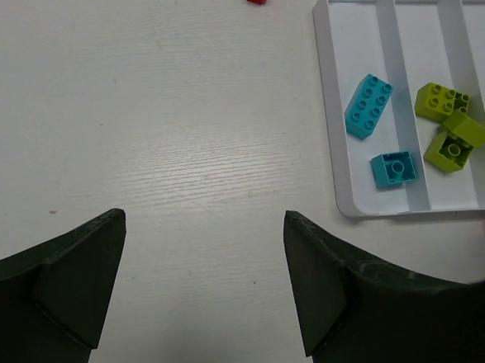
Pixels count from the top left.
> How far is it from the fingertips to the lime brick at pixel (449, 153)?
12.4 in away.
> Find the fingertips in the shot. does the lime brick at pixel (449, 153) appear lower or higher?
The lime brick at pixel (449, 153) is higher in the shot.
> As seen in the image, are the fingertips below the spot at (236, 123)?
Yes.
